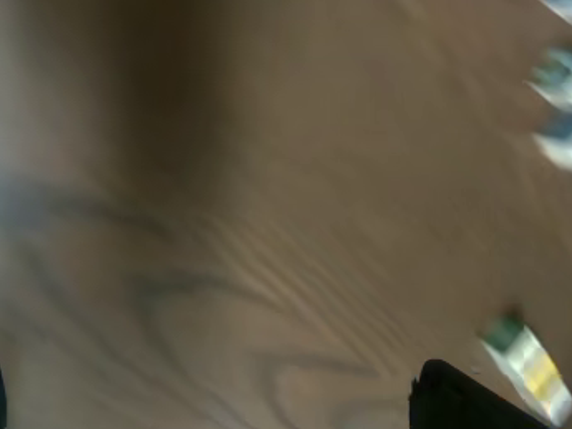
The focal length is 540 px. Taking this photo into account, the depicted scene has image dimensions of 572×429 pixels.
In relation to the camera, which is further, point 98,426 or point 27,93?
point 98,426

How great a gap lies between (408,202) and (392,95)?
79 millimetres

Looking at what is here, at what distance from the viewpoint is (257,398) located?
0.375m

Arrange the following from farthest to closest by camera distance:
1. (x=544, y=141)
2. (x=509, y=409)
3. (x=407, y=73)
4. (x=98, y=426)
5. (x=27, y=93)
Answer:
(x=544, y=141) > (x=407, y=73) > (x=98, y=426) > (x=27, y=93) > (x=509, y=409)

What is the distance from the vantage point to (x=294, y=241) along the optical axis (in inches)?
13.55

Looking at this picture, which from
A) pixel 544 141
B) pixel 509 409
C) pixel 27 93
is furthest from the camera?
pixel 544 141

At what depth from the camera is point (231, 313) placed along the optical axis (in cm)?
33.8

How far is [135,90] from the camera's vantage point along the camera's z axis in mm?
258

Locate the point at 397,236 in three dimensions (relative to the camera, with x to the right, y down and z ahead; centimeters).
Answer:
(7.5, 1.5, 39.1)

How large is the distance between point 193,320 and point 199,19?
6.84 inches

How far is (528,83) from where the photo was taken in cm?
40.9

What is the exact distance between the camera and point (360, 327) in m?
0.403

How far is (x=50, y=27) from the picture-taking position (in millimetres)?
228

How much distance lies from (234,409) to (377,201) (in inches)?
6.70

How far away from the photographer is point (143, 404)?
32.6cm

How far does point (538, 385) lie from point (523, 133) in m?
0.230

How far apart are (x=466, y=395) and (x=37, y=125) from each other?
222mm

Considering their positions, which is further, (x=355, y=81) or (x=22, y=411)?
(x=355, y=81)

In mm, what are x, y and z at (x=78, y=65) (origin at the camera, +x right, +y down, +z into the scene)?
(-97, -70, 240)

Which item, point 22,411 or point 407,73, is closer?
point 22,411

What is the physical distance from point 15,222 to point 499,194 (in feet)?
1.139

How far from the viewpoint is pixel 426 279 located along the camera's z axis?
16.64 inches

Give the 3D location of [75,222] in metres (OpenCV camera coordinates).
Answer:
(-0.108, 0.004, 0.265)
